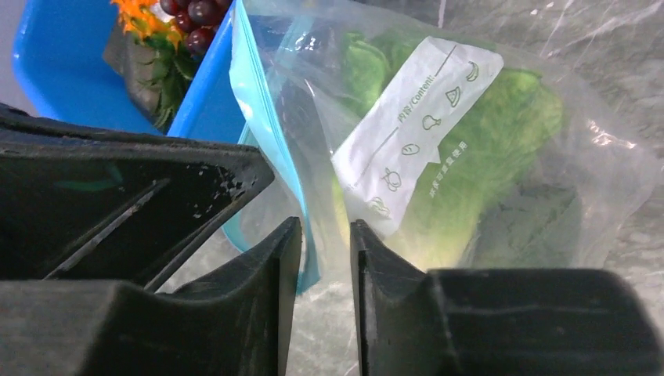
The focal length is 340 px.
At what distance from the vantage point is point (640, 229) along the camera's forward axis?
0.221 metres

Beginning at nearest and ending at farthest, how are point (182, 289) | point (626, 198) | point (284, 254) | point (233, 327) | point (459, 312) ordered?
point (459, 312)
point (233, 327)
point (182, 289)
point (284, 254)
point (626, 198)

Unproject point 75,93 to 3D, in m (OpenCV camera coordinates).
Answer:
(-0.295, -0.104, 0.377)

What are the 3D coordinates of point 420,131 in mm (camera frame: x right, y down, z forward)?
(36, -24, 146)

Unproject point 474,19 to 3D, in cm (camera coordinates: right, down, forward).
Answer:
(11.1, -13.6, 27.4)

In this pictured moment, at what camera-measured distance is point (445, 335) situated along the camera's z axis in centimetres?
3.1

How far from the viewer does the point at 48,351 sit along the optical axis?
0.097ft

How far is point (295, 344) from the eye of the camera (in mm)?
341

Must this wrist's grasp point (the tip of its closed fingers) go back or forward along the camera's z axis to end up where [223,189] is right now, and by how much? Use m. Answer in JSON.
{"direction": "back", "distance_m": 0.030}

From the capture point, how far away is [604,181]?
23.0cm

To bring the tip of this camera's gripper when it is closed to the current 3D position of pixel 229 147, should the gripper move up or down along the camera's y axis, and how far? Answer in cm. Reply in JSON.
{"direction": "up", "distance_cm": 3.2}

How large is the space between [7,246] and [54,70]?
1.344 ft

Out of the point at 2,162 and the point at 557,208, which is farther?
the point at 557,208

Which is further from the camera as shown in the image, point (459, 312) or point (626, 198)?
point (626, 198)

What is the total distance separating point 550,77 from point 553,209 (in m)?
0.096

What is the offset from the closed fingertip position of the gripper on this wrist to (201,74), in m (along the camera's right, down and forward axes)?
(-0.089, -0.096, 0.085)

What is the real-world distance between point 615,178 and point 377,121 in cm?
19.3

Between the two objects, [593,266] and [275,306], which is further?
[593,266]

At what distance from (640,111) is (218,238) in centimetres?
39.6

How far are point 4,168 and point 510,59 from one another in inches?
11.54

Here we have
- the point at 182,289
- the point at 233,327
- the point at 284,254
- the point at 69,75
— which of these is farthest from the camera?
the point at 69,75

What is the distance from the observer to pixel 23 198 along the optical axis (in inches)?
3.66

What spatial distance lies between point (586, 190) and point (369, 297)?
0.237 metres

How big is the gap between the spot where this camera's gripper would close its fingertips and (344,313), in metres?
0.196

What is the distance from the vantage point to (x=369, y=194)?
144 mm

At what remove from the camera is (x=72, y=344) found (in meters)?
0.030

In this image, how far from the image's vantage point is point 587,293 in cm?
3.2
